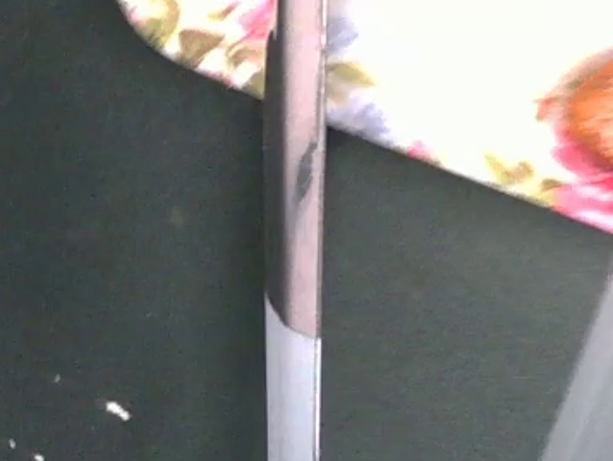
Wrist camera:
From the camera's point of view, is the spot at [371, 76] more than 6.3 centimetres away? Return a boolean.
True
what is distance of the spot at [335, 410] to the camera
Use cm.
Roughly 15.8 centimetres
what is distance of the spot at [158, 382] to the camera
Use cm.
Roughly 15.7 centimetres
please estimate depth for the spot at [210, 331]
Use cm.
Roughly 15.5 centimetres
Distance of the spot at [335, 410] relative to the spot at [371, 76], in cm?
Roughly 6.9 centimetres
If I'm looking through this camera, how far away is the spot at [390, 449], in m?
Roughly 0.160 metres
